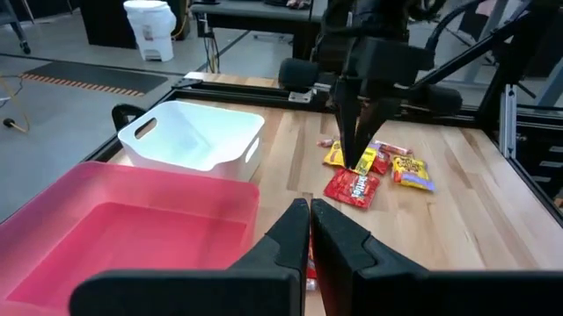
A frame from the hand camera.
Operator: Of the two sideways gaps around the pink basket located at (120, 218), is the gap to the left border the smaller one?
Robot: Yes
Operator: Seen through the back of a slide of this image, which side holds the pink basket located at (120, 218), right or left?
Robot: Right
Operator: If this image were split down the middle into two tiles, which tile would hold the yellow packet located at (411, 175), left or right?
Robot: Right
